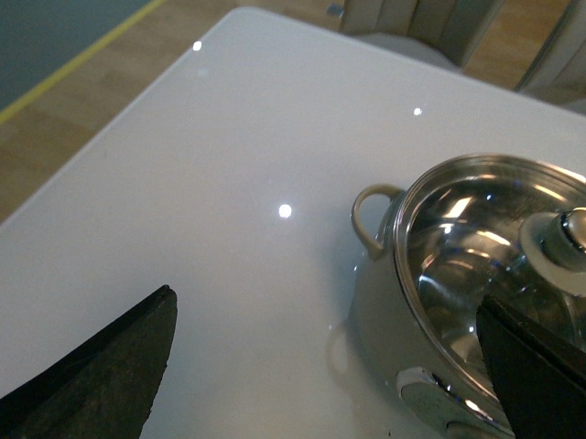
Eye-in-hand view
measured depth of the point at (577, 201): 341 millimetres.
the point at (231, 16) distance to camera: 722 millimetres.
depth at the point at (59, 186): 464 millimetres.
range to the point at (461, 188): 355 millimetres.
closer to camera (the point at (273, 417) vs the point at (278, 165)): The point at (273, 417).
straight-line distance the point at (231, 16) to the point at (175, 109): 290 millimetres.
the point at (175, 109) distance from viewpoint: 563 millimetres.
